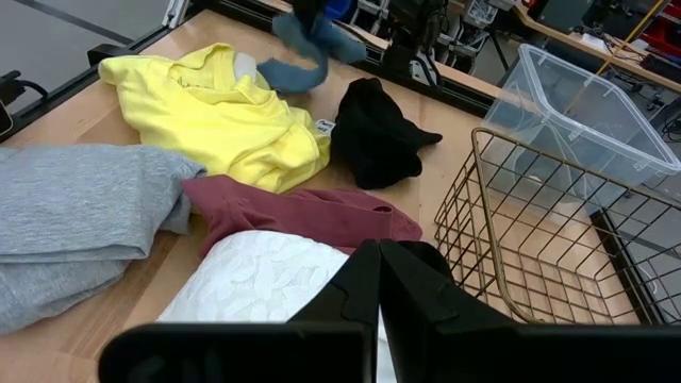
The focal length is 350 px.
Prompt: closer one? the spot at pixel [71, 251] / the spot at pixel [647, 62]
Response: It looks like the spot at pixel [71, 251] is nearer.

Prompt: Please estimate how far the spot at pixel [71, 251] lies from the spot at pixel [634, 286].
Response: That's roughly 59.9cm.

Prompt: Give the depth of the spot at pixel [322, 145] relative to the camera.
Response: 41.3cm from the camera.

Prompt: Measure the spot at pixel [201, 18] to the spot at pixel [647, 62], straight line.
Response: Straight line: 252.7cm.

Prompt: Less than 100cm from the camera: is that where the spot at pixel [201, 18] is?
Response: yes

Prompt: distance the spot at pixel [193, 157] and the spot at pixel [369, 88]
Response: About 24.3cm.

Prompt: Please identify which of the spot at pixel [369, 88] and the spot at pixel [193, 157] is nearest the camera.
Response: The spot at pixel [193, 157] is in front.

